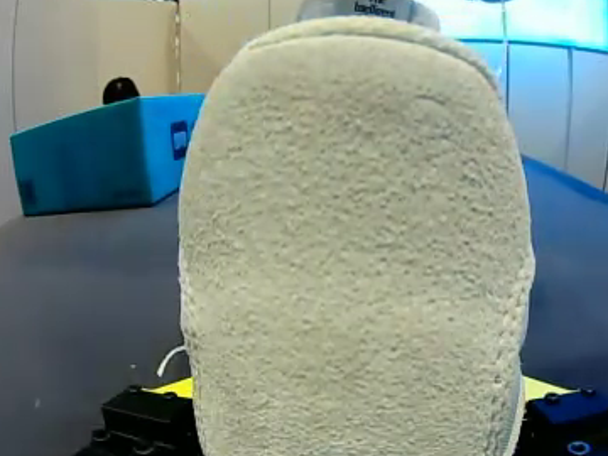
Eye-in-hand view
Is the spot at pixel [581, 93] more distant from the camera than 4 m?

No.

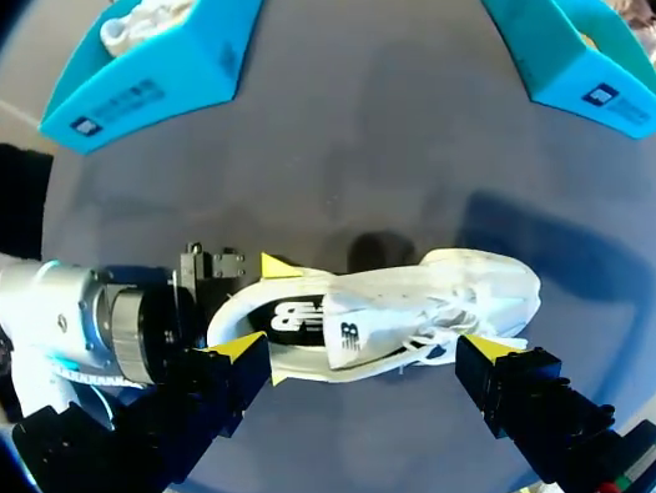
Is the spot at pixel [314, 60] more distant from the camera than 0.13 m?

Yes.

